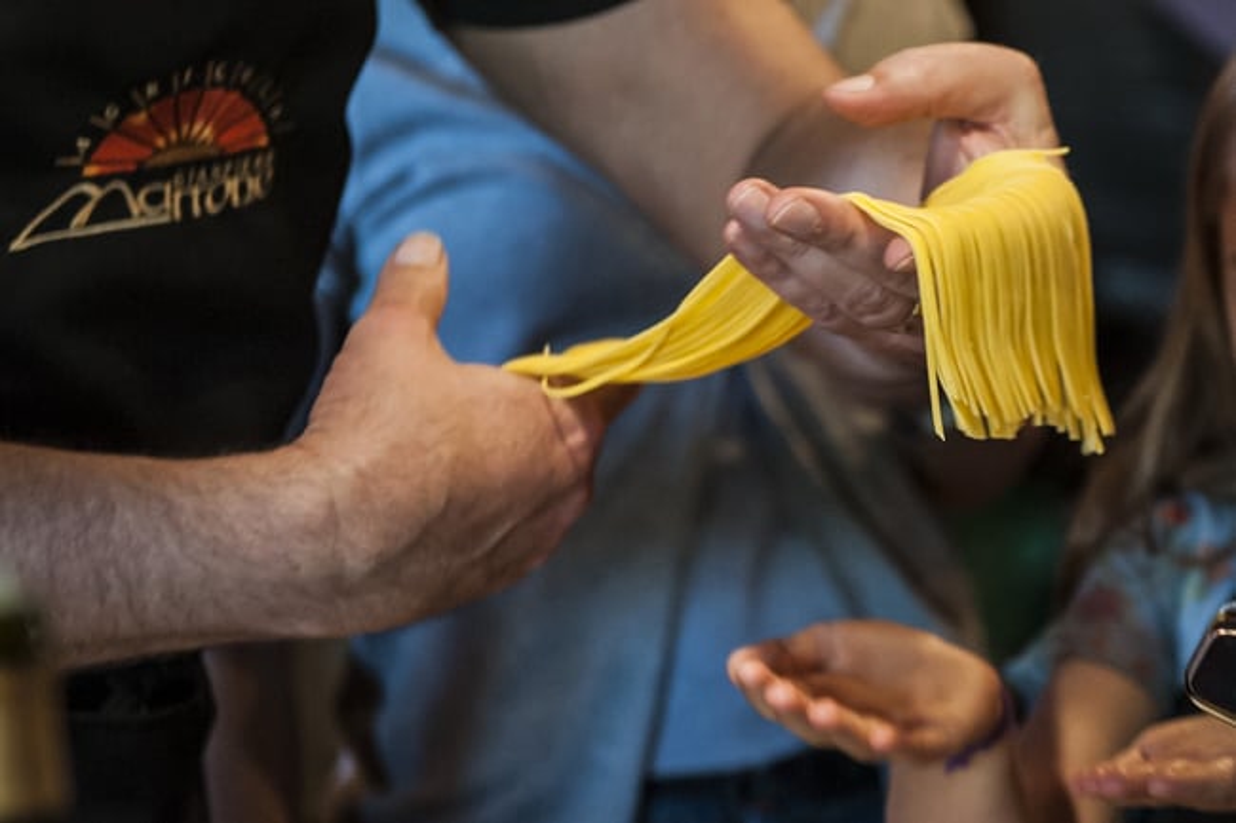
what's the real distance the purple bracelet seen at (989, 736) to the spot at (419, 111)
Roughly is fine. 0.40 meters.
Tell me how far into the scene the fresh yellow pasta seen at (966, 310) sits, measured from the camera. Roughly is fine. 0.87 meters.
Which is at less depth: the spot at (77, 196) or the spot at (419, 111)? The spot at (77, 196).
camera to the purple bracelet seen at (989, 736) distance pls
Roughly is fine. 1.02 meters.
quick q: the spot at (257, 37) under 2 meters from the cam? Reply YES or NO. YES.
